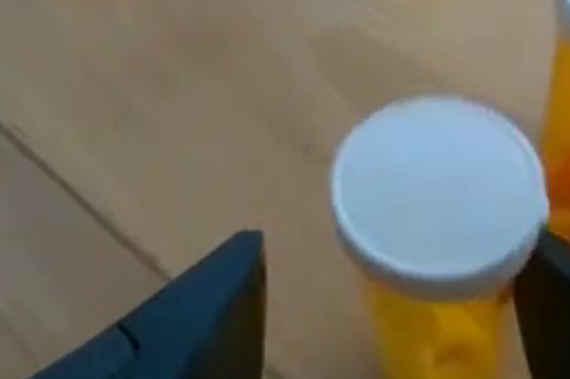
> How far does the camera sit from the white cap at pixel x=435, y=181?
Somewhere near 9.1 centimeters.
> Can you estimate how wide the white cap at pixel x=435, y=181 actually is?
Close to 2.6 centimeters.
